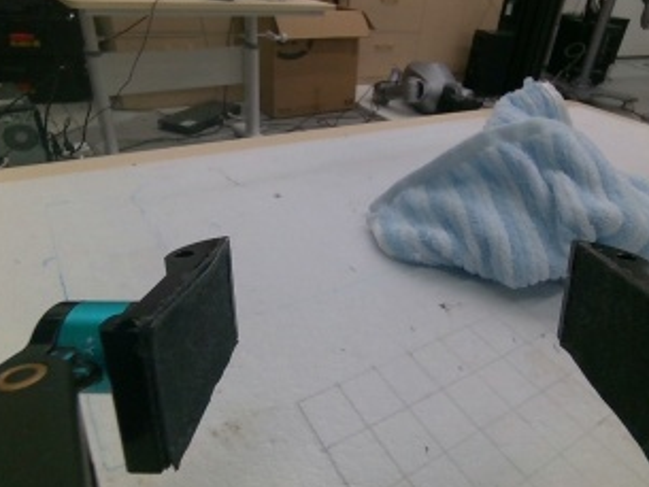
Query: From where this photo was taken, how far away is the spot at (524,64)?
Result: 208.9 cm.
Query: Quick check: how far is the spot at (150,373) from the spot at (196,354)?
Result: 1.5 cm.
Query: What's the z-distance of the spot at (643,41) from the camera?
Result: 381.6 cm.
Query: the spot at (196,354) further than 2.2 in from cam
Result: Yep.
